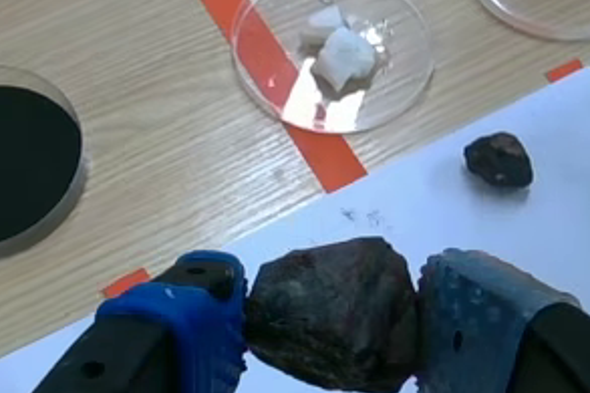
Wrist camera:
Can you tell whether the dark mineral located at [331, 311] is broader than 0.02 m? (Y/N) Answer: Y
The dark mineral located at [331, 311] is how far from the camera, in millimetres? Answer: 134
